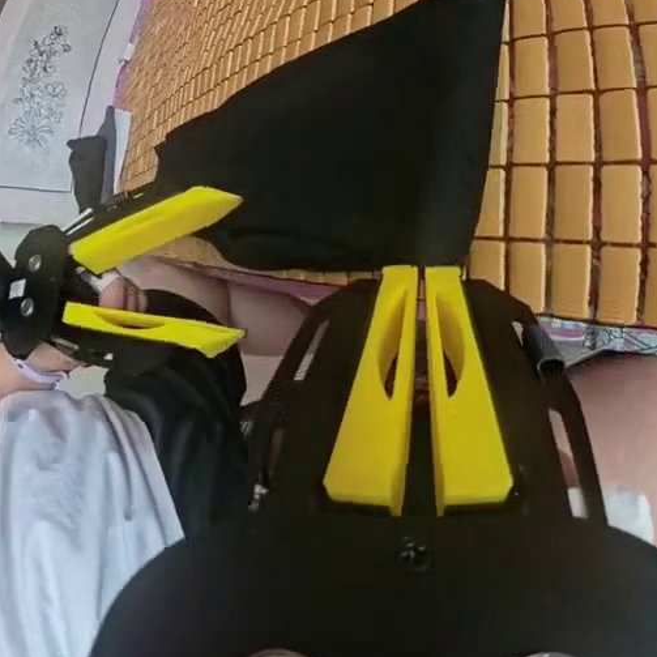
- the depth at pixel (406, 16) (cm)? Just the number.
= 18.9
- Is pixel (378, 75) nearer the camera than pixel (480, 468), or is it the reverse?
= pixel (480, 468)
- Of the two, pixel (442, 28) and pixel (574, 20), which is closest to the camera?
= pixel (574, 20)
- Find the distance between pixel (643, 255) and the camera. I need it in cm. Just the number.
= 12.7
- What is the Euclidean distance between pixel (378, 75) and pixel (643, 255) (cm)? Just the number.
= 20.1
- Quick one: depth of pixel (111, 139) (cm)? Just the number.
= 81.9
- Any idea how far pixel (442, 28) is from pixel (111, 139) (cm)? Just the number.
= 96.6
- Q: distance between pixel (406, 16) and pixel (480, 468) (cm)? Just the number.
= 27.2
